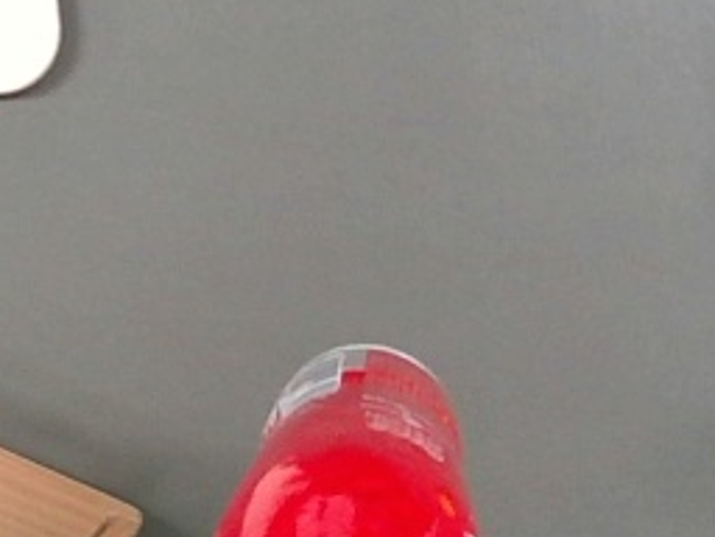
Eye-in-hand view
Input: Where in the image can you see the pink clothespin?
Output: I'd need a view that shows the pink clothespin, and this one doesn't.
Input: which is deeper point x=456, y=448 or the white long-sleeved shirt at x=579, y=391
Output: I can't answer that: there isn't a white long-sleeved shirt in the photo.
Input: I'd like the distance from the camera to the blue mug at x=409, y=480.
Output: I don't see any blue mug in this image.
